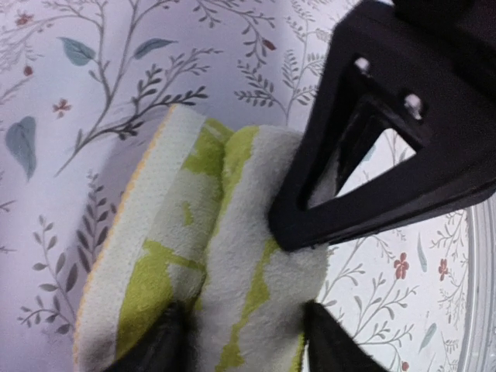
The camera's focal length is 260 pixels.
<question>What lateral offset do the fingertips have to make up to be aligned with the towel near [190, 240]?</question>
<answer>Probably 0.021 meters left.</answer>
<question>how far is the towel in front of gripper along the direction its pointing</question>
<answer>Looks like 0.013 meters.</answer>
<question>Teleop check: in the wrist view, should I jog up or down to line up with the towel, and how far?</question>
<answer>Move 0.027 meters up.</answer>
